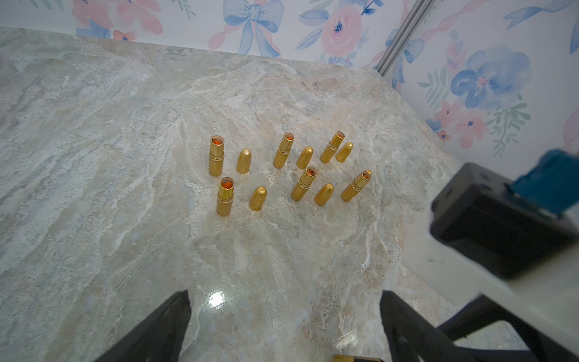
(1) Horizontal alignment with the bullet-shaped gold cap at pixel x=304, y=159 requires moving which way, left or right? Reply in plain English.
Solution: To center on the bullet-shaped gold cap at pixel x=304, y=159, the arm must translate right.
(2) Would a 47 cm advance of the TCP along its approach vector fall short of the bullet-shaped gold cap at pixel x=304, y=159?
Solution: nope
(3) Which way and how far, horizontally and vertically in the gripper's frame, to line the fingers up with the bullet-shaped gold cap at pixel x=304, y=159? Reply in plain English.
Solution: The sideways and vertical offset from the gripper's axis to the bullet-shaped gold cap at pixel x=304, y=159 is 3.2 cm to the right and 3.2 cm down.
